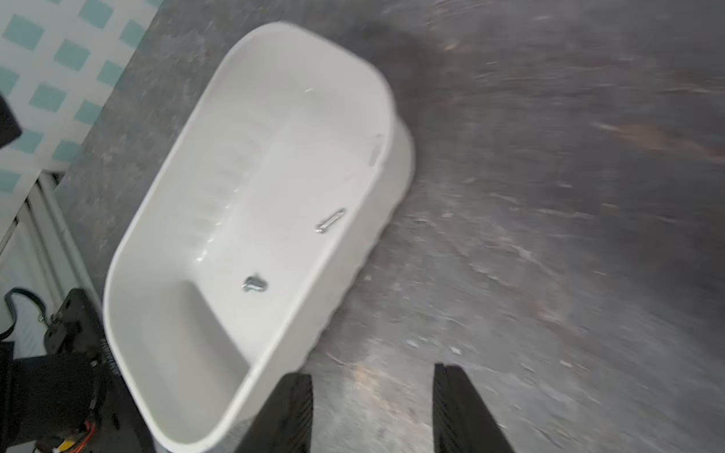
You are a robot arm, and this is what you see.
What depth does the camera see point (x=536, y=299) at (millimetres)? Looks like 218 mm.
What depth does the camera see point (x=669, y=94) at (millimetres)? Looks like 198 mm.
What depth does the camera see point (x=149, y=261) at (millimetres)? Looks like 320 mm.
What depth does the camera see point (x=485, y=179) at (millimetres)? Looks like 240 mm.
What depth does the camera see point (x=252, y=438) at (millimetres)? Looks like 79 mm.
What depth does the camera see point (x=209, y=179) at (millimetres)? Looks like 327 mm.
